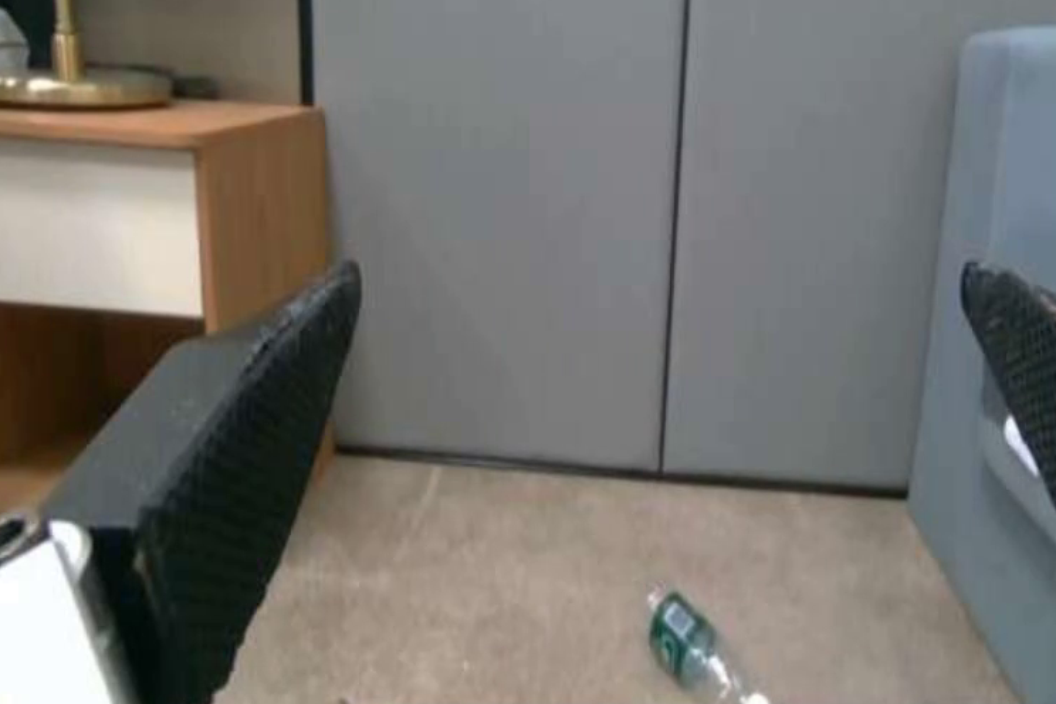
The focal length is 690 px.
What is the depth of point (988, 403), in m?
0.812
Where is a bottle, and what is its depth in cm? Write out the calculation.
Location: (690, 650)
Endpoints: (675, 680), (722, 644)
Size in pixels = √((722 − 675)² + (680 − 644)²) = 59 px
Real size ≈ 6.1 cm
Distance from the camera = focal length × real size ÷ size in pixels = 690 × 6.1 ÷ 59 = 71.3 cm
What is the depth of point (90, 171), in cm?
69.2
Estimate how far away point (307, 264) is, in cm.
97.1
